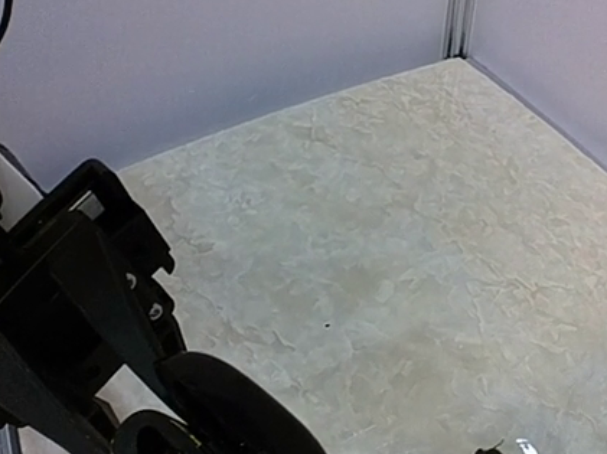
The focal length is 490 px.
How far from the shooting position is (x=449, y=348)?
0.40 meters

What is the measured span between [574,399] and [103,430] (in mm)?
365

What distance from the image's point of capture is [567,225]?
1.567 ft

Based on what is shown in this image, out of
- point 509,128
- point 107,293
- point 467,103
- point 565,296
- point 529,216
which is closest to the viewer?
point 107,293

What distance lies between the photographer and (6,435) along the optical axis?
1.218 ft

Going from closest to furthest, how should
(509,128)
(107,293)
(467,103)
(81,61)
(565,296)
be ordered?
(107,293)
(565,296)
(81,61)
(509,128)
(467,103)

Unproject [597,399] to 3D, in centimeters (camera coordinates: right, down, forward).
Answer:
(24.7, 15.0, 34.9)

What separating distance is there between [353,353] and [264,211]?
19.2 cm

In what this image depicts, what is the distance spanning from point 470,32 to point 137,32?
1.652 feet

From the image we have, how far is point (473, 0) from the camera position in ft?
2.21

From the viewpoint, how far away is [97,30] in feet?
1.69

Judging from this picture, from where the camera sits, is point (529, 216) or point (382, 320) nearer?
point (382, 320)

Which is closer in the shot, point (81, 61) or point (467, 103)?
point (81, 61)

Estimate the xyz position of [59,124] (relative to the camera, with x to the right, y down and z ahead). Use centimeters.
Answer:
(-31.5, -12.8, 57.2)

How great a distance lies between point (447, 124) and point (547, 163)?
13.8 centimetres

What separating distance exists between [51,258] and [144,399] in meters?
0.29

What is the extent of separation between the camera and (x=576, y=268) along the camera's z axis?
0.44 meters

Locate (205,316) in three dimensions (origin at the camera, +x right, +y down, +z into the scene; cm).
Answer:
(-9.2, 8.2, 44.6)

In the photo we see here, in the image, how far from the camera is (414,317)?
426mm

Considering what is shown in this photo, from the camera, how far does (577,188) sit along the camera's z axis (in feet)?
1.68

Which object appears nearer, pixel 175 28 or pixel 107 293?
pixel 107 293

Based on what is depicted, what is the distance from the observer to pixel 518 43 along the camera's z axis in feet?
2.06

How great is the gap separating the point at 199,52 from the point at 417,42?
1.149 feet
